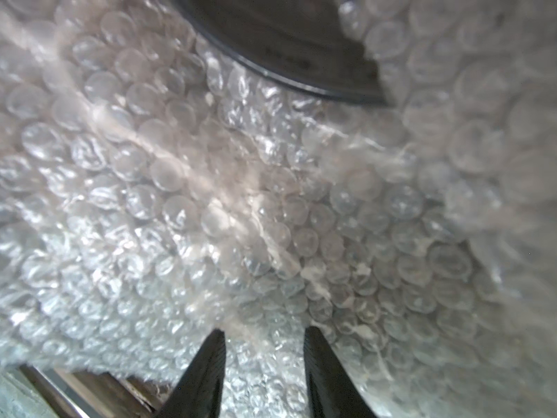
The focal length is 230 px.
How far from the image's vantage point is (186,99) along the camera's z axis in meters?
0.075

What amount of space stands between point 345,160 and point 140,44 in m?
0.072

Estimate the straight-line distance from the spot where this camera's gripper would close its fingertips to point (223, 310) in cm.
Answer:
2.5

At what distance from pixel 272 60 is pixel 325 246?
2.35 inches

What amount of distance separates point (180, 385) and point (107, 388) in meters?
0.120

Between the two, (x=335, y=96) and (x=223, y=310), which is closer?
(x=335, y=96)

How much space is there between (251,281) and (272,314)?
0.017 metres

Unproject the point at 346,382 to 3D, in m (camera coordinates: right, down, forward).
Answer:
(0.019, 0.046, 0.068)

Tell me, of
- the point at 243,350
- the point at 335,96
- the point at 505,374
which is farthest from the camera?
the point at 243,350

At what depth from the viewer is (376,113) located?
7.1 centimetres

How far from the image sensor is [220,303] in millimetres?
108

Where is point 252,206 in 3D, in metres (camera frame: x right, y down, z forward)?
(-0.010, -0.001, 0.089)

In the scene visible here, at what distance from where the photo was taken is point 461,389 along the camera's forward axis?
3.69 inches

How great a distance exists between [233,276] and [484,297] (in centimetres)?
9.0

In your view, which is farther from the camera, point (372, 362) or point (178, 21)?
point (372, 362)

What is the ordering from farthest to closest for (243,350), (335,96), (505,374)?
(243,350)
(505,374)
(335,96)

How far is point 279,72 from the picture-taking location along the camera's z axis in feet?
0.215

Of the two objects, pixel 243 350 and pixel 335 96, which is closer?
pixel 335 96

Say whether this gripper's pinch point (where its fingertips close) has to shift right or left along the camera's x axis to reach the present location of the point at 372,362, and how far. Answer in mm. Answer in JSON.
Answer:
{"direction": "right", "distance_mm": 44}

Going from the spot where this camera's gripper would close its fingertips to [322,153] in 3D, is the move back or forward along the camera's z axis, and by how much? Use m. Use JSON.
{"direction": "back", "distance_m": 0.018}

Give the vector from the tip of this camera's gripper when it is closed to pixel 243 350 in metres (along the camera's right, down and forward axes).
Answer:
(-0.012, 0.014, 0.018)

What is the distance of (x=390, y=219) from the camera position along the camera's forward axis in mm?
80

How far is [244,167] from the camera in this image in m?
0.084

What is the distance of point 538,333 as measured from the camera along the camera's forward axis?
0.082 metres

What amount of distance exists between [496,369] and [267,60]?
0.124 metres

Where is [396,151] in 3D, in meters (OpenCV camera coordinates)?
(0.036, -0.016, 0.074)

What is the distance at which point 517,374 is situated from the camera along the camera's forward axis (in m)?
0.087
